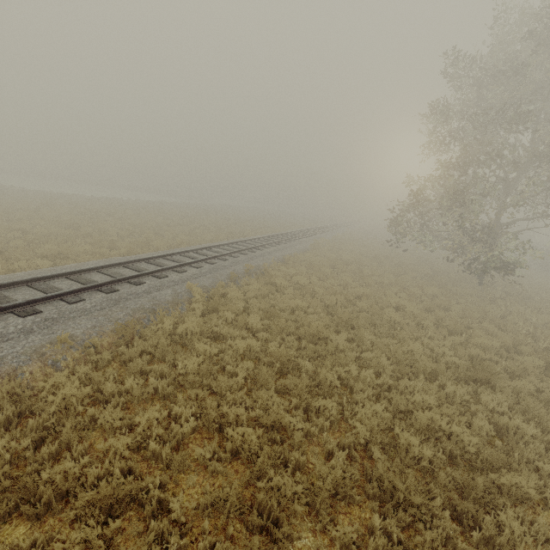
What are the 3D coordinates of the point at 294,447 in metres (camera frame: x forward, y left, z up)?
(5.05, -0.36, -3.16)

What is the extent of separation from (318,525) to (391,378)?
14.5 ft

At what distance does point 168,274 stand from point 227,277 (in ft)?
8.31

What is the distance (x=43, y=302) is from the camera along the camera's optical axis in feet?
24.2

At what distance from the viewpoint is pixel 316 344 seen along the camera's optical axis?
28.7 ft

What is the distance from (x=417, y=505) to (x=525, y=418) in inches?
166

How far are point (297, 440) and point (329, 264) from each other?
14.3 m

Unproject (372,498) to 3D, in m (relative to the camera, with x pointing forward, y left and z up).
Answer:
(4.41, -1.57, -3.58)

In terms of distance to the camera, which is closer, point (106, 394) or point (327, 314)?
point (106, 394)

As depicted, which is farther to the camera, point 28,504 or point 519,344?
point 519,344

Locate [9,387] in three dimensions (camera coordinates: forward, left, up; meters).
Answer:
(4.77, 4.61, -1.95)

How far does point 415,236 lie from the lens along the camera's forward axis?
19938mm

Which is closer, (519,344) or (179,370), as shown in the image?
(179,370)

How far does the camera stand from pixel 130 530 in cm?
329

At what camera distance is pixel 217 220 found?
1230 inches

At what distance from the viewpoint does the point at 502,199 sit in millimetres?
14648

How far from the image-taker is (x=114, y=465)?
4.03 metres

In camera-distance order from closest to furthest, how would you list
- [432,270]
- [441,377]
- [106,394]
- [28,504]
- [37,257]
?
[28,504] < [106,394] < [441,377] < [37,257] < [432,270]

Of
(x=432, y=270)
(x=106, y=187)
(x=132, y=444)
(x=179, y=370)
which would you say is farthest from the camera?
(x=106, y=187)

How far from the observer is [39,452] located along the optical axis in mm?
4375

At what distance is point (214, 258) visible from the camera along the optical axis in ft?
46.8

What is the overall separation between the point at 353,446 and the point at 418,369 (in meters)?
3.55

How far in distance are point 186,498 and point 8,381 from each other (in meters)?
3.66
